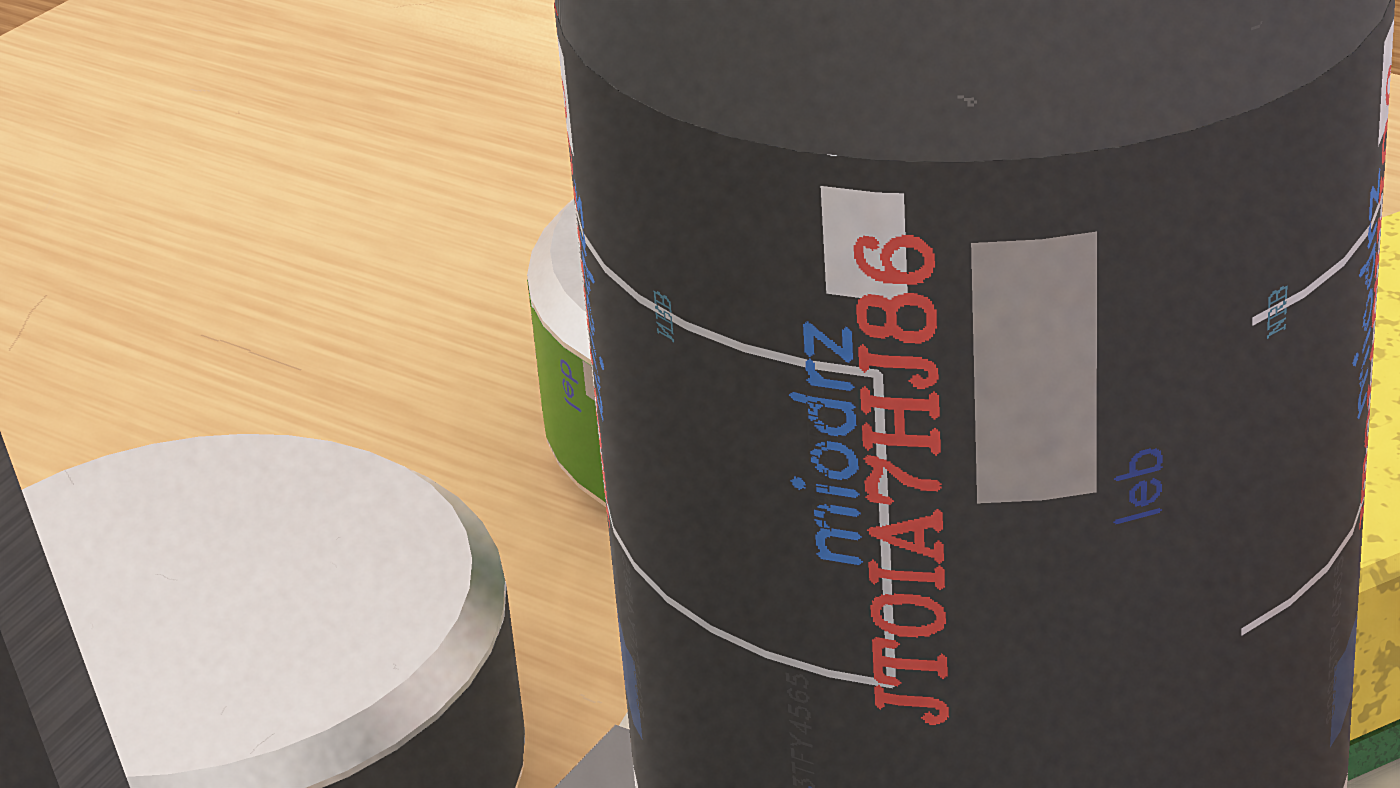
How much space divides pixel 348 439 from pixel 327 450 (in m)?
0.07

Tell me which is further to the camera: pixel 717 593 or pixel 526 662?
pixel 526 662

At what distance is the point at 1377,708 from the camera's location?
1.292 feet

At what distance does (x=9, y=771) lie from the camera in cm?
29.3

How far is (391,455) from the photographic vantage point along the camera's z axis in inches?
19.09

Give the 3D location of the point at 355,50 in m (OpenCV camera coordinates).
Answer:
(-0.072, -0.072, 0.617)

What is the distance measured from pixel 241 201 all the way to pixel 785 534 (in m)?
0.32

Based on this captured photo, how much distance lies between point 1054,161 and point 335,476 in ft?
0.65

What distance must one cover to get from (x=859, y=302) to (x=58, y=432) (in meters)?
0.28

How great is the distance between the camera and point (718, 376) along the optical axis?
26.0 centimetres

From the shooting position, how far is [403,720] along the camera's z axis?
373mm

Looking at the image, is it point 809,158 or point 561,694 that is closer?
point 809,158

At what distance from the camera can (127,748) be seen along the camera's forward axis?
1.207 ft

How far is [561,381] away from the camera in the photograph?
457 millimetres

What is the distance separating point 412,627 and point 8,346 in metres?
0.17

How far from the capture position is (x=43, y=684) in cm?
29.7

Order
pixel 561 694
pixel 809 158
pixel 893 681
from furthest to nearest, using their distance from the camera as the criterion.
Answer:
pixel 561 694
pixel 893 681
pixel 809 158

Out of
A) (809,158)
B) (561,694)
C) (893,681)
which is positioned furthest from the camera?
(561,694)

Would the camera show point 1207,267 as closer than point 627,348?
Yes

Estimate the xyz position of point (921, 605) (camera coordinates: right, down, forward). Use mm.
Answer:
(20, 19, 263)

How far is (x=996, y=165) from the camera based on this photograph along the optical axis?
0.783 ft

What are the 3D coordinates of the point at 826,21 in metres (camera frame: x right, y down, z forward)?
(0.010, -0.030, 0.235)

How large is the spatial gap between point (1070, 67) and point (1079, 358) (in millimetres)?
27
